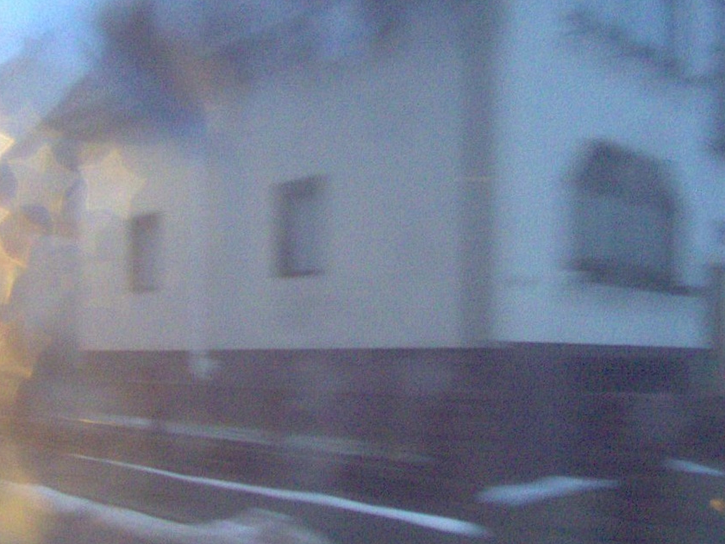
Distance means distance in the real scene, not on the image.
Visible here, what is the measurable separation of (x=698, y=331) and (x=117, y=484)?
816 cm

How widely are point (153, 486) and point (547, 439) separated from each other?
449 centimetres

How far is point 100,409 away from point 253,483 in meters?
6.40

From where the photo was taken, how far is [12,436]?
45.5ft

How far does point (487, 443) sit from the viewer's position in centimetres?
722

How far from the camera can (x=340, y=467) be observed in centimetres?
816

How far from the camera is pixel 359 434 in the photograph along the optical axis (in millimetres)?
10259

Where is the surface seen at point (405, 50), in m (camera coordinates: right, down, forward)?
(0.07, -0.33, 1.35)

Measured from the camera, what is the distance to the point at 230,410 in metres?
12.2

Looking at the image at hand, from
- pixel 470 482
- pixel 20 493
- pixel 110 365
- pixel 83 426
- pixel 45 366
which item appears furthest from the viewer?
pixel 45 366

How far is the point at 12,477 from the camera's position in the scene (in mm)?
10357

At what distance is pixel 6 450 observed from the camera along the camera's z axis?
13735 mm

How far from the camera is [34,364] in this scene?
1879cm

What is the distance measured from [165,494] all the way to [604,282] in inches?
227

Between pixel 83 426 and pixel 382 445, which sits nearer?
pixel 382 445

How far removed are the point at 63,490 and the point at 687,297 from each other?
8410 millimetres

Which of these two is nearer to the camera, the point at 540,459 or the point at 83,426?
the point at 540,459

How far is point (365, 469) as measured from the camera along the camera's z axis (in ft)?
26.0

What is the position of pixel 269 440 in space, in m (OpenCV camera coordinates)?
(-1.11, 1.94, 10.06)

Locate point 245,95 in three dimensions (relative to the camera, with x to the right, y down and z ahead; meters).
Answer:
(-0.20, -0.29, 1.49)

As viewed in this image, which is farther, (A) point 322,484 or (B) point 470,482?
(A) point 322,484

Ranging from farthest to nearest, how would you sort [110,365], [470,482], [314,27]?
[110,365] > [470,482] > [314,27]

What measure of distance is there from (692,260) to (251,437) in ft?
21.9
